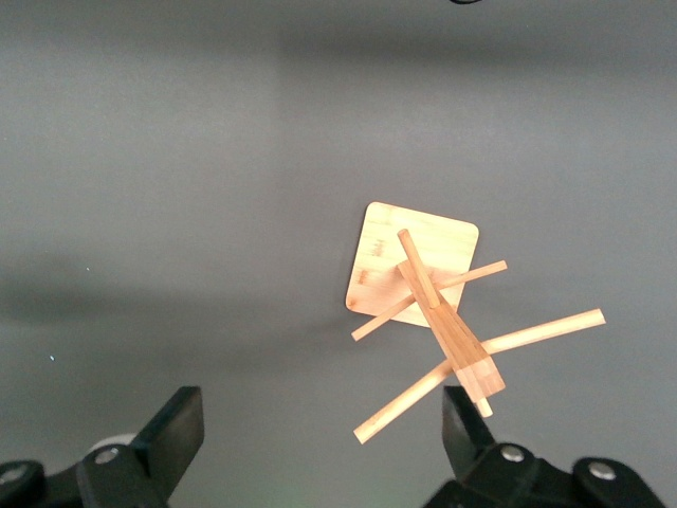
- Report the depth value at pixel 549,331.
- 10.4 in
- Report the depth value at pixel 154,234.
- 23.3 in
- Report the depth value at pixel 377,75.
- 21.6 in
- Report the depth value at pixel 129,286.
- 23.8 in
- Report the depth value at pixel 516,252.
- 23.2 in
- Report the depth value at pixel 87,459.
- 4.1 in
